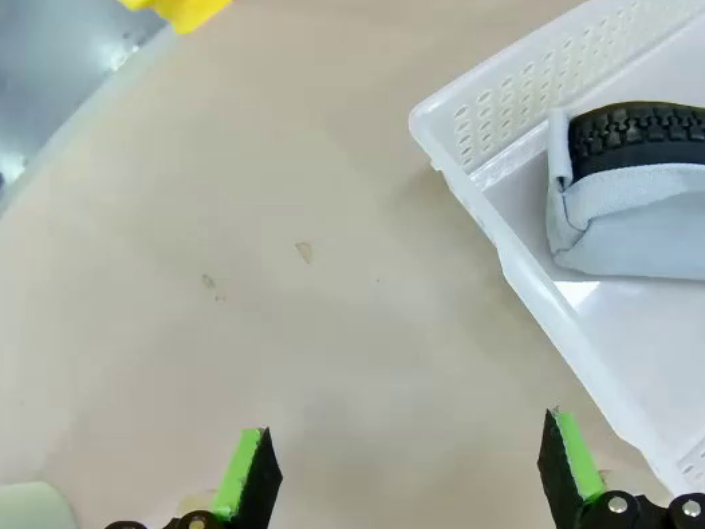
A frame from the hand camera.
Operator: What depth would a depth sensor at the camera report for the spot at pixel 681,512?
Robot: about 77mm
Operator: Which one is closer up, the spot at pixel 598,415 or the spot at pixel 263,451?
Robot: the spot at pixel 263,451
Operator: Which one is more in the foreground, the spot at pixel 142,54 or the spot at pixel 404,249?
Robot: the spot at pixel 404,249
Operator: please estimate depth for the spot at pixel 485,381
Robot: about 231mm
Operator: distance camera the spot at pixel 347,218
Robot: about 263mm
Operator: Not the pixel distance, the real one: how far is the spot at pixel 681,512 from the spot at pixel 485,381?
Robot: about 154mm
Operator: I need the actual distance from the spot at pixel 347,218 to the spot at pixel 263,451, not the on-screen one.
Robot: about 156mm
